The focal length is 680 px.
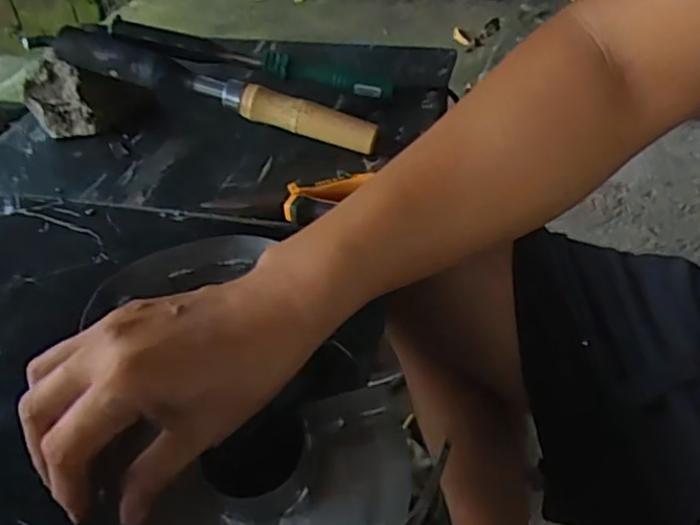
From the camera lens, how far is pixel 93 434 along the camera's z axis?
30.1cm

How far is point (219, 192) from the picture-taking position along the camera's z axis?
563mm

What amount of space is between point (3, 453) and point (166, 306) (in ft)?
0.500

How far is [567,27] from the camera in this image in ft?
1.196

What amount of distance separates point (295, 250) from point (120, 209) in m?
0.262

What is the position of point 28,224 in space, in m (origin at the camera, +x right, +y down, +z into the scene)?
(-0.261, -0.031, 0.552)

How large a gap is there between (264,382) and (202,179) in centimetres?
29.9

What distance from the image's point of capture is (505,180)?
14.94 inches

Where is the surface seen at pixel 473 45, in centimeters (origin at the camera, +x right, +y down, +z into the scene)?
(46.0, -81.0, 253.7)

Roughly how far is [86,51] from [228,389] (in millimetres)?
395

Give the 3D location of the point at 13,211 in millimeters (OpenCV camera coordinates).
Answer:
(-280, -42, 566)

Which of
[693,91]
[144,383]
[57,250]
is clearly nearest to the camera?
[144,383]

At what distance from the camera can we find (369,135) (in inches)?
22.78

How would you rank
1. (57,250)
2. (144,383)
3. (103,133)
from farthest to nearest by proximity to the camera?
(103,133), (57,250), (144,383)

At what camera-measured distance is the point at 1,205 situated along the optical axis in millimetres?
571

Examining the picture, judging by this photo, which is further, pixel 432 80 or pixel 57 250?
pixel 432 80

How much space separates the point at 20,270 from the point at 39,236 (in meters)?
0.042

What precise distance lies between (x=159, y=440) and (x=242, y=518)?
2.44 inches

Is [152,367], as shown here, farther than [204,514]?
No

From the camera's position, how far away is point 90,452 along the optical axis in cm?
30.5

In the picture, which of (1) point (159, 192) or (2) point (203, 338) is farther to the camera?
(1) point (159, 192)

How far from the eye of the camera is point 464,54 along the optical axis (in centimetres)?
244.8

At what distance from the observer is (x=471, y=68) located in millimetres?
2372
